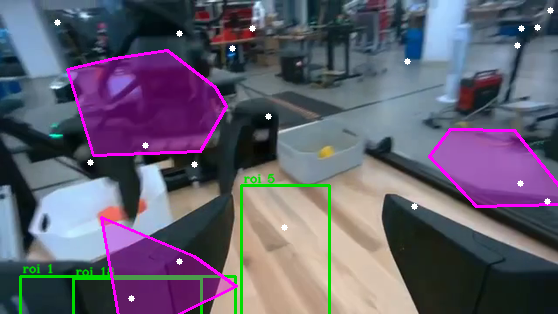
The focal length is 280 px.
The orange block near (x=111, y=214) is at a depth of 53 cm.
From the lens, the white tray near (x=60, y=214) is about 51 cm away.
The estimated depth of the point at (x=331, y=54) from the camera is 487 cm.
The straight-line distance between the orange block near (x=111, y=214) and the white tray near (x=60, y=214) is 9 cm.
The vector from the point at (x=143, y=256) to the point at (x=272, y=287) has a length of 37 cm.
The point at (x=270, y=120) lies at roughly 27 cm from the camera.
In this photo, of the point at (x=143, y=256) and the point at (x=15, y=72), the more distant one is the point at (x=15, y=72).
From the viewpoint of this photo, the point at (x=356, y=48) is 512 cm away.
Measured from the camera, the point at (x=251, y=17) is 469 cm away.
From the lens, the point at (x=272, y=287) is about 39 cm away.
